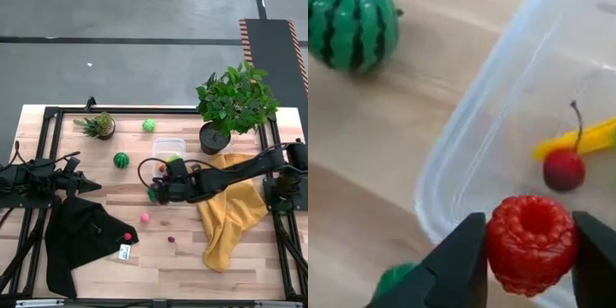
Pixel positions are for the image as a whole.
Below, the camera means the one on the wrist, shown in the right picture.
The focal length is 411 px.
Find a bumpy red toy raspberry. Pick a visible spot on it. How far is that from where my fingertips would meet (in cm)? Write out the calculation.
Where the fingertips would meet: at (531, 231), depth ≈ 10.9 cm
Bumpy red toy raspberry: at (527, 242), depth ≈ 9.2 cm
Forward = object depth − fingertip depth = 9.2 − 10.9 = -1.7 cm
Right of the fingertips ≈ -0.3 cm
Down from the fingertips ≈ -0.1 cm
Straight-line distance = √(forward² + right² + down²) = √((-1.7)² + (-0.3)² + (-0.1)²) = 1.7 cm
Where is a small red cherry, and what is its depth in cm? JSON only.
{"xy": [563, 169], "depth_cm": 22.4}
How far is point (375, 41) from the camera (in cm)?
24.2
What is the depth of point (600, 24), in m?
0.270
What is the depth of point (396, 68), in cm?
28.0
